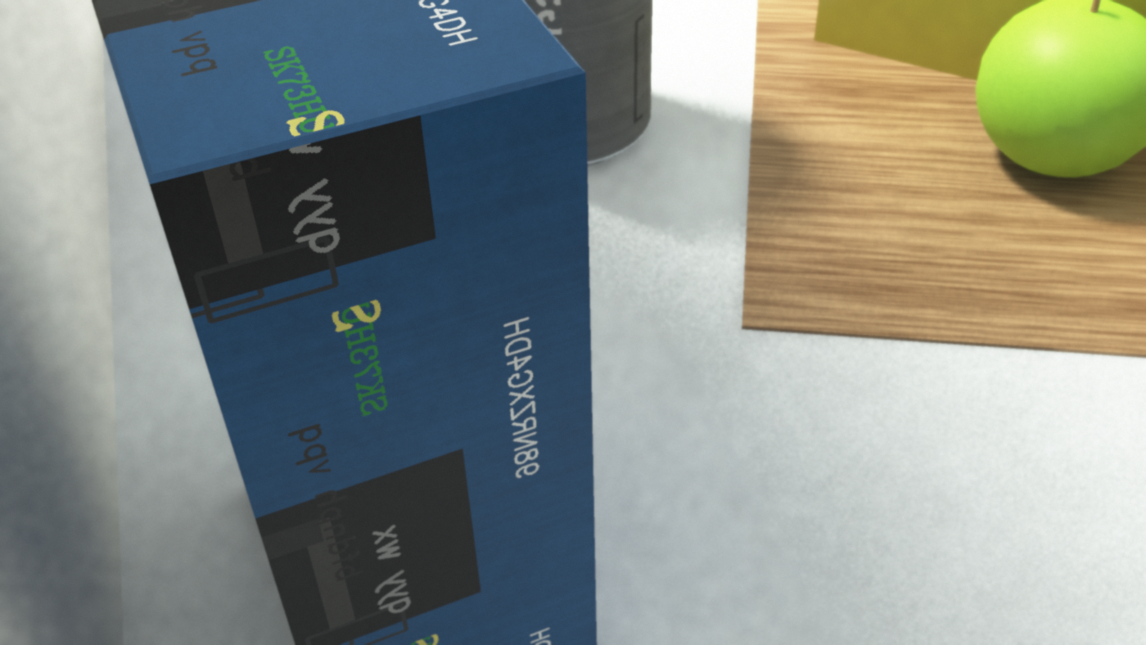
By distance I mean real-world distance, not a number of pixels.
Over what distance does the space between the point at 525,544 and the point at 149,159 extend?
110mm

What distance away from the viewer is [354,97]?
0.169m

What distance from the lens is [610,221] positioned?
0.412m

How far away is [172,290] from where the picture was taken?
392 millimetres

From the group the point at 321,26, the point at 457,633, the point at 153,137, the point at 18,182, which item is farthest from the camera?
the point at 18,182

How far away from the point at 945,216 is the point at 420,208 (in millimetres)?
273

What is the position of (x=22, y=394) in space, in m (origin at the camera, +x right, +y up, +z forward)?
(-0.113, -0.015, 0.254)

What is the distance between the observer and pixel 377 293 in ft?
0.601

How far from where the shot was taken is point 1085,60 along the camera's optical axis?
0.383 metres

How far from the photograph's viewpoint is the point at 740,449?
1.109 ft

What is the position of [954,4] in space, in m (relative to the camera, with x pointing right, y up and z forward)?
(0.139, 0.116, 0.453)

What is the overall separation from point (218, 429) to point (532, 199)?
0.640 ft

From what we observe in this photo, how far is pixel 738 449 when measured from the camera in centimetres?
33.8

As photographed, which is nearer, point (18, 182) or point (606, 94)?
point (18, 182)

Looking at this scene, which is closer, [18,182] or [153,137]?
[153,137]

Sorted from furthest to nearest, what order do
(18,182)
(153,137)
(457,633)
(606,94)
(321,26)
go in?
(606,94)
(18,182)
(457,633)
(321,26)
(153,137)

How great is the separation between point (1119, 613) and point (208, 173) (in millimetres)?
242

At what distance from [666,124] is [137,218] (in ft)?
0.617

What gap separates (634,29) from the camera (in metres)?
0.406

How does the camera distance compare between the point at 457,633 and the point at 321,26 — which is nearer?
the point at 321,26

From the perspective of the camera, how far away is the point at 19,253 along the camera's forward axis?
279 mm

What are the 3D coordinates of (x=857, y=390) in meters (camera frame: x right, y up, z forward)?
(0.081, -0.019, 0.353)

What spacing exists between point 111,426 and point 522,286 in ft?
0.637
